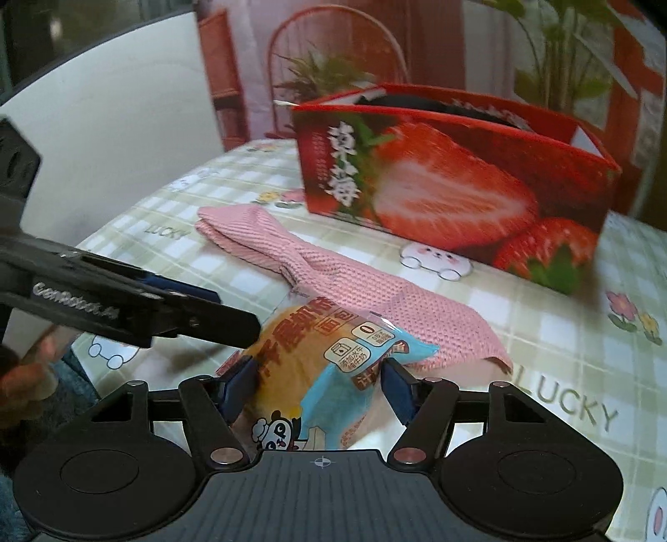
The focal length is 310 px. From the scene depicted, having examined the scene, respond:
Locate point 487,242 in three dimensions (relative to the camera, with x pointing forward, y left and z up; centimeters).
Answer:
(24.8, -14.8, 4.4)

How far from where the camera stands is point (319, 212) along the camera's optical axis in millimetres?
354

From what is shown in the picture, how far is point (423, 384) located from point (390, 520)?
0.060 metres

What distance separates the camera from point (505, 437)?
0.056m

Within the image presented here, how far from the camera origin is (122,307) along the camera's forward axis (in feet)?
0.316

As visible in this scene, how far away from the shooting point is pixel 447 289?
0.248m

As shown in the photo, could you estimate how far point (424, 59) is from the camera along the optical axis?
0.446m

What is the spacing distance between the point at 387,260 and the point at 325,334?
157 mm

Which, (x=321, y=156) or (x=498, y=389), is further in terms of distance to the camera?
(x=321, y=156)

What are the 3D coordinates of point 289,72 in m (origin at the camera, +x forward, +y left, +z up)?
(0.638, 0.079, 0.547)

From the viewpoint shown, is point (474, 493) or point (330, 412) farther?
point (330, 412)

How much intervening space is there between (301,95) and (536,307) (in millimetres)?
704

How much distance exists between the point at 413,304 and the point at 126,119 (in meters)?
1.224

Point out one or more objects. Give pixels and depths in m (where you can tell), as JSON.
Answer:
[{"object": "box", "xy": [450, 187], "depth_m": 0.239}, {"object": "packet", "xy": [321, 358], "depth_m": 0.136}, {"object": "knitted band", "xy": [334, 271]}]

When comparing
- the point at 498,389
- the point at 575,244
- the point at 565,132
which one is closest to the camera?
the point at 498,389

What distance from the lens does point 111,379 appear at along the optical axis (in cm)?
21.7

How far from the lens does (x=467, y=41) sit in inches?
14.74

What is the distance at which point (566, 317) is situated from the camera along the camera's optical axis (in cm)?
20.4
